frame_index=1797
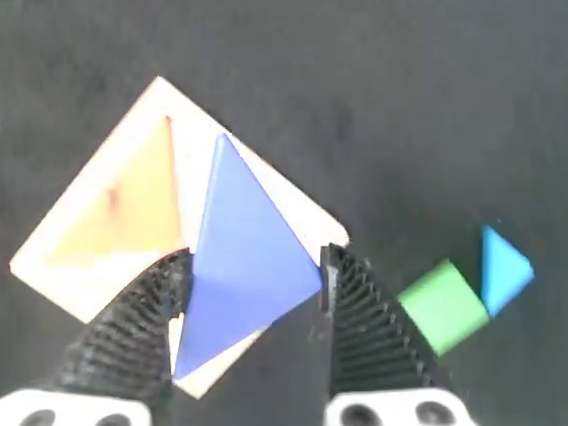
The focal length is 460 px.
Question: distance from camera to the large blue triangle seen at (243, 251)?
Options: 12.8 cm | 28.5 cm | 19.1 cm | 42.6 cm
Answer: 12.8 cm

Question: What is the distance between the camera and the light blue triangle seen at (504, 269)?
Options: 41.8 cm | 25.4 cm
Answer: 25.4 cm

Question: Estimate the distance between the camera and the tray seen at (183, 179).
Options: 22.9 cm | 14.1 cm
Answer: 22.9 cm

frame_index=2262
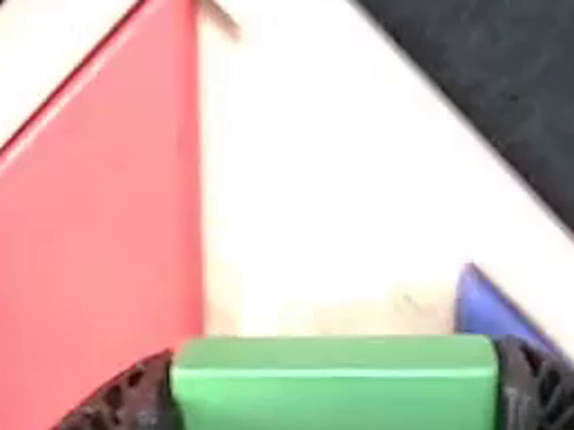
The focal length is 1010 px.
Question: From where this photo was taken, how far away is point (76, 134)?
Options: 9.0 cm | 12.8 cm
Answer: 12.8 cm

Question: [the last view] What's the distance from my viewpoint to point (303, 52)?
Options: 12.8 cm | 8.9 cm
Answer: 12.8 cm

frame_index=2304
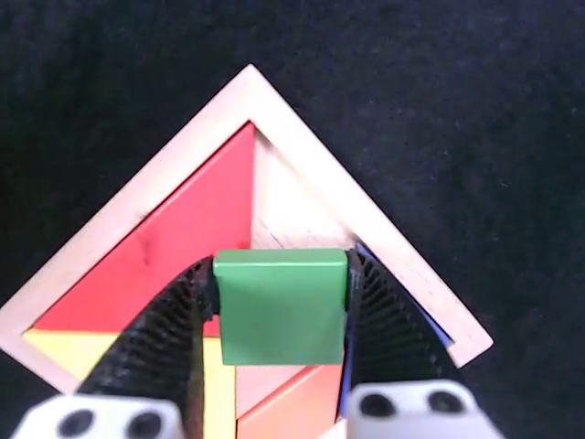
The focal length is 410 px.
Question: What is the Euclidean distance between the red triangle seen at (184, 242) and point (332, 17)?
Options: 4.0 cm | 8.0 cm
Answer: 8.0 cm

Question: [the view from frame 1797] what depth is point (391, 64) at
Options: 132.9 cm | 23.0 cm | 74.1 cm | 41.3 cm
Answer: 23.0 cm

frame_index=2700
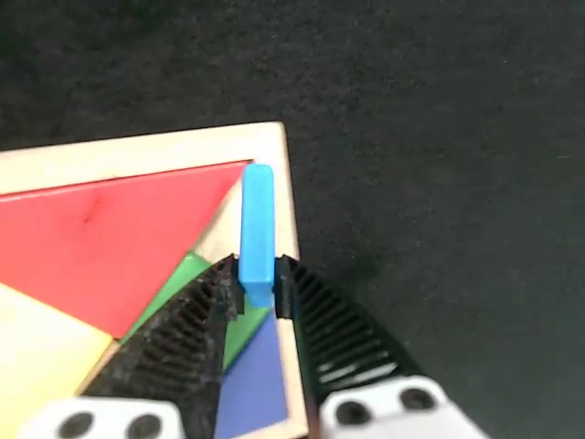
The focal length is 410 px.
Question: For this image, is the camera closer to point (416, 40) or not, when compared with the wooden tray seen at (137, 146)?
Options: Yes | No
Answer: No

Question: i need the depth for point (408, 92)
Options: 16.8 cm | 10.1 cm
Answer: 16.8 cm

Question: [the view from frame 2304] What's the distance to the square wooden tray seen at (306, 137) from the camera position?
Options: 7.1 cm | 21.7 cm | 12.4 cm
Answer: 12.4 cm

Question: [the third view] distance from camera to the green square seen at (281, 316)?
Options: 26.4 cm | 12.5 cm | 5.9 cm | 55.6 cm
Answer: 12.5 cm

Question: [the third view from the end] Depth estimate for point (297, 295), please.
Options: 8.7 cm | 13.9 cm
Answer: 13.9 cm

